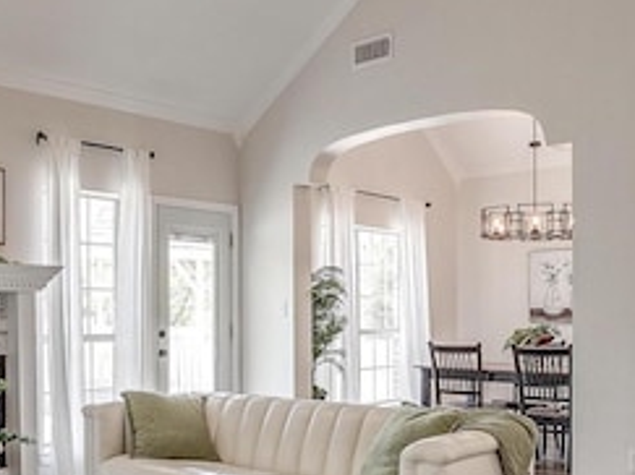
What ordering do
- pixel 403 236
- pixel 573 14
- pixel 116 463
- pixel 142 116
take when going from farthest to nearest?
1. pixel 403 236
2. pixel 142 116
3. pixel 573 14
4. pixel 116 463

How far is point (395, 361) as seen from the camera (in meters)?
9.15

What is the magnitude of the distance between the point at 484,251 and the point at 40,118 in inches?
227

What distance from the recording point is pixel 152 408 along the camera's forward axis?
460 cm

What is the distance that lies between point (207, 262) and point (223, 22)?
1999 millimetres

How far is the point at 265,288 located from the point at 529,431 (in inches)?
140

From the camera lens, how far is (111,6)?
224 inches

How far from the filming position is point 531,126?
29.7 feet

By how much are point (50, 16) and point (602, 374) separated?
419 centimetres

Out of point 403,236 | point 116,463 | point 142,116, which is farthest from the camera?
point 403,236

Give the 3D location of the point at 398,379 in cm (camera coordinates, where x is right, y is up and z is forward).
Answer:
(85, -158, 918)

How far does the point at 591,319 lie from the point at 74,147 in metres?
3.68

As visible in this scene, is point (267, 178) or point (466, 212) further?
point (466, 212)

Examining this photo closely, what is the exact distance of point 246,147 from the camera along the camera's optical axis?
742 centimetres

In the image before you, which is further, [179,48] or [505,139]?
[505,139]

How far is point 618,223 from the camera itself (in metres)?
5.25

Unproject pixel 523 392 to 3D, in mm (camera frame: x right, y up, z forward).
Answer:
(1730, -1353, 7319)

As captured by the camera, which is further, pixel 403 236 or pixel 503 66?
pixel 403 236

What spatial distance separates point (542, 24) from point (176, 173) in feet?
9.68

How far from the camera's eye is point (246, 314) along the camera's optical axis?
7.20 metres

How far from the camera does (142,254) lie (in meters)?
6.32

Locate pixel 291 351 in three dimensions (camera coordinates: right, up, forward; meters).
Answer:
(-0.23, -0.95, 6.84)

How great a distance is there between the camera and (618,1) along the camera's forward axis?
5.32 metres
